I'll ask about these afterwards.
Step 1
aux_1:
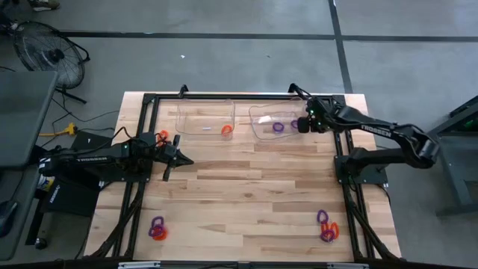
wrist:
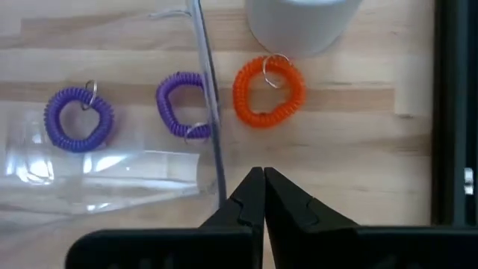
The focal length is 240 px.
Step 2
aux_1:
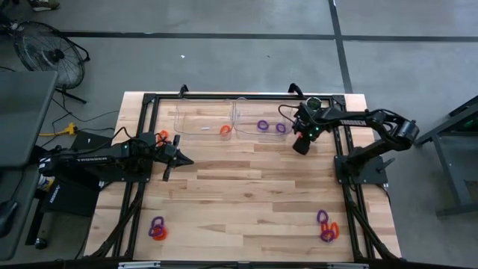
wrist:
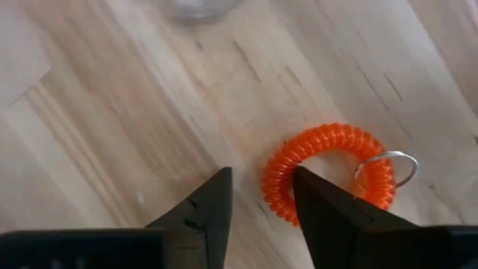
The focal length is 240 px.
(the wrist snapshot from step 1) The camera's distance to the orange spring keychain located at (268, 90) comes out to 183 millimeters.
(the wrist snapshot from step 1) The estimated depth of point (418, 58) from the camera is 173 millimeters.
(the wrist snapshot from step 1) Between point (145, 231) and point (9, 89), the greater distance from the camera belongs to point (9, 89).
